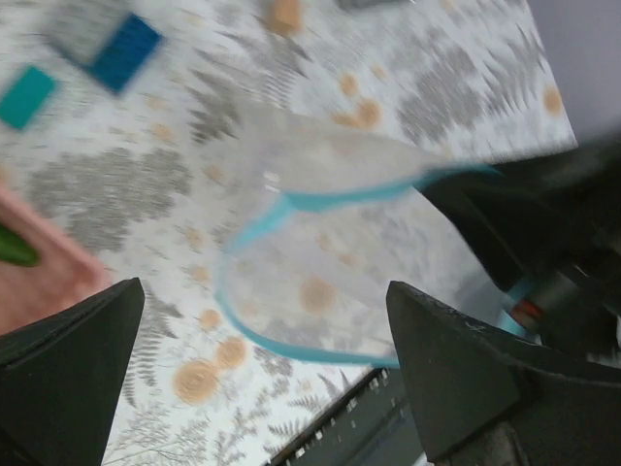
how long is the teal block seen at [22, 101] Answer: 1.9 inches.
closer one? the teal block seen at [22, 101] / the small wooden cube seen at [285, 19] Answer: The teal block.
